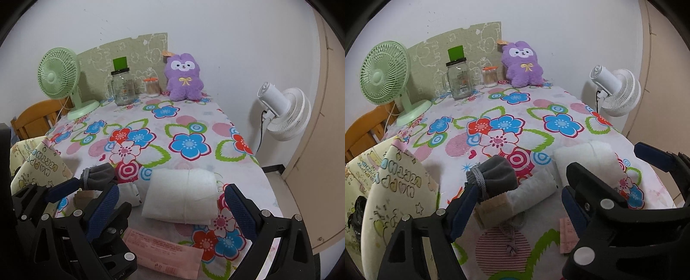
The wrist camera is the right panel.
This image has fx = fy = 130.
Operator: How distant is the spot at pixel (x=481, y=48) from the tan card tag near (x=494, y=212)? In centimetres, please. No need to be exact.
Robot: Approx. 58 cm
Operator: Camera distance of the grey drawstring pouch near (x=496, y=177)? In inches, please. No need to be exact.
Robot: Approx. 5 in
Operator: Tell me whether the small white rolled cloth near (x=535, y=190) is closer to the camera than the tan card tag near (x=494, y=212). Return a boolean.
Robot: False
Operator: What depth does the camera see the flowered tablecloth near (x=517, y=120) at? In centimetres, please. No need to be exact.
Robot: Approx. 27 cm
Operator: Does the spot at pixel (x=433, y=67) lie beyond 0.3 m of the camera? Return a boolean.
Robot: True
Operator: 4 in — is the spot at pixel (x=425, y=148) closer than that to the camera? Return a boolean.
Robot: False
